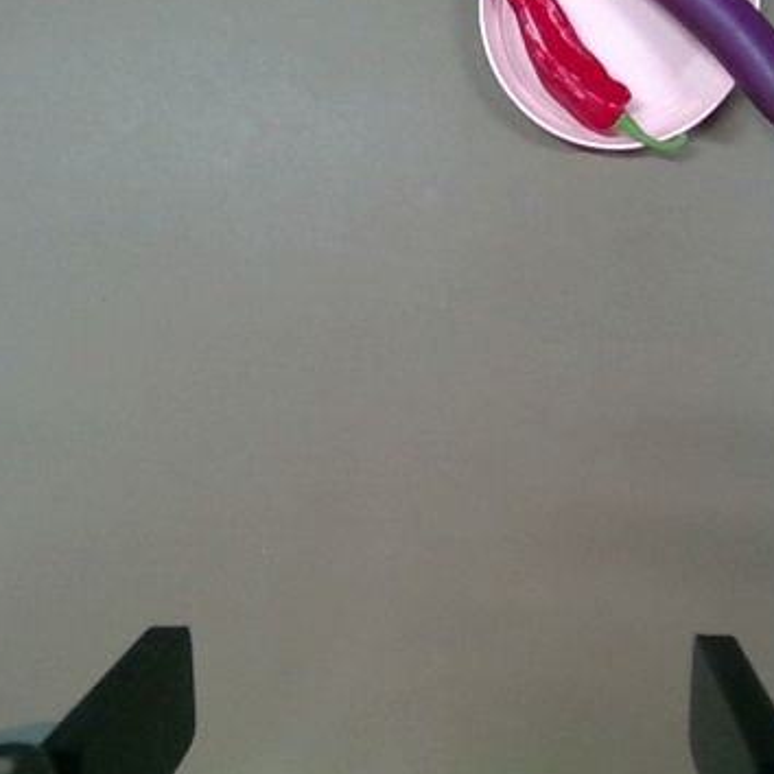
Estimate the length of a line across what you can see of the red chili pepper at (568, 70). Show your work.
Physical size: about 4.0 cm
Edge pixels: (547, 88), (591, 52)
Apparent size = sqrt((591 - 547)^2 + (88 - 52)^2) = 57 px
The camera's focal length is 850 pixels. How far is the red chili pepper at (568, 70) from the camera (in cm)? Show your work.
Depth = focal length * physical size / apparent size = 850 * 4.0 / 57 = 59.6 cm
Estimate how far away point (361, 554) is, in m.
0.681
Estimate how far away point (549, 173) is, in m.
0.642
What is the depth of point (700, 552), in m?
0.676
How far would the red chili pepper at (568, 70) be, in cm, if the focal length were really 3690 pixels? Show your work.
Depth = focal length * physical size / apparent size = 3690 * 4.0 / 57 = 258.9 cm
